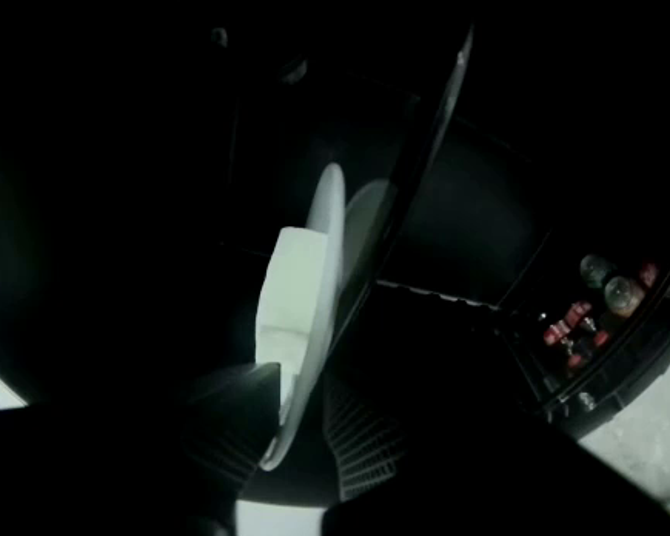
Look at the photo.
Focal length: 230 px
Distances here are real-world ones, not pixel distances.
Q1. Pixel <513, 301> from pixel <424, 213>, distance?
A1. about 342 mm

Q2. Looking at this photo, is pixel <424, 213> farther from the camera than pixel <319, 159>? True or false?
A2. true

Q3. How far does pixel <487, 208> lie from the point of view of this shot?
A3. about 345 mm

